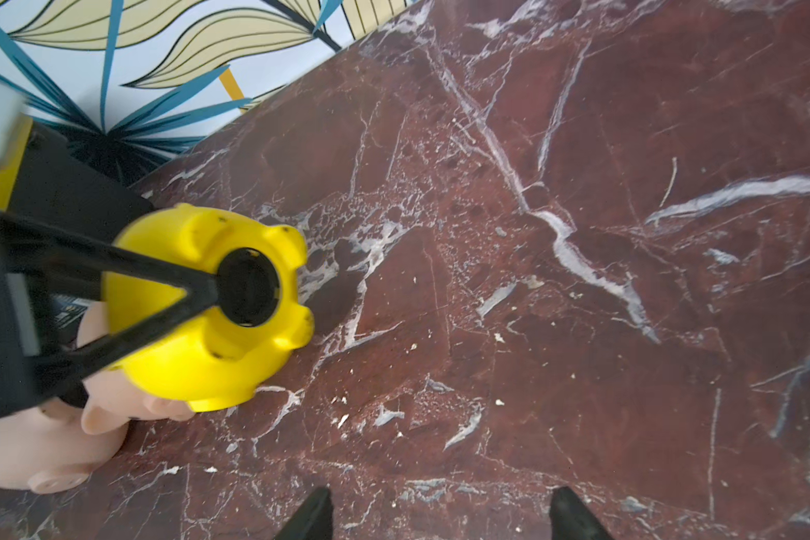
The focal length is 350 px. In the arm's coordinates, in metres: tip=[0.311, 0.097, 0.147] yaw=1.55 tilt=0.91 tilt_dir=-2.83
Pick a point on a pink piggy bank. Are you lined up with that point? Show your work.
Pink piggy bank: pixel (34, 451)
Going straight down, the gripper lands at: (526, 479)
Gap right in the picture ≈ -0.394 m
Gap up in the picture ≈ 0.012 m
Picture right, in the arm's axes = (cos(yaw), sin(yaw)) = (cos(1.55), sin(1.55)) = (0.021, 1.000)
Picture up, in the arm's axes = (-sin(yaw), cos(yaw)) = (-1.000, 0.021)
Move = gap right × picture right + gap up × picture up = -0.394 × (0.021, 1.000) + 0.012 × (-1.000, 0.021) = (-0.020, -0.394) m
Target = tip + move = (0.311, 0.097) + (-0.020, -0.394) = (0.291, -0.297) m
Distance to move = √((-0.020)² + (-0.394)²) = 0.395 m
Lined up (within 0.02 m)? 0.395 ≥ 0.02, so no
